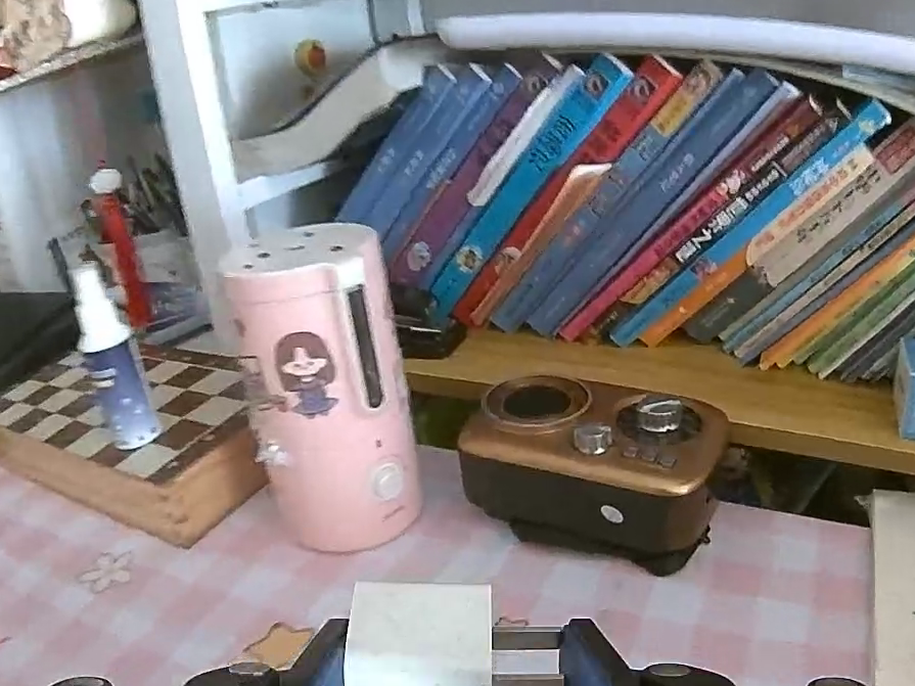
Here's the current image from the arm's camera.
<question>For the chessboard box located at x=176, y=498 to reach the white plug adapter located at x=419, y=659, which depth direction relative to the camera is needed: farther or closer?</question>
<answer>Closer.</answer>
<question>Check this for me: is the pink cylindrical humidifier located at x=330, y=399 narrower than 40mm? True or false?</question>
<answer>False.</answer>
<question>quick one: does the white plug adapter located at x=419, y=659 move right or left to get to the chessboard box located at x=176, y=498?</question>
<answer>Left.</answer>
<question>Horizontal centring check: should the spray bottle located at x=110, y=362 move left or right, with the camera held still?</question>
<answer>Right.</answer>
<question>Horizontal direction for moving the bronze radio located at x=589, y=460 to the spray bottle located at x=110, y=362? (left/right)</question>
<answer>Left.</answer>
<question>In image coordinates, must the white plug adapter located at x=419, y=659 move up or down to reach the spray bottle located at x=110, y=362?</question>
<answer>Up.</answer>
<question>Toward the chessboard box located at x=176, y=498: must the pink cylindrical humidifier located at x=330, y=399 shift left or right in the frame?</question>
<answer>Left.</answer>
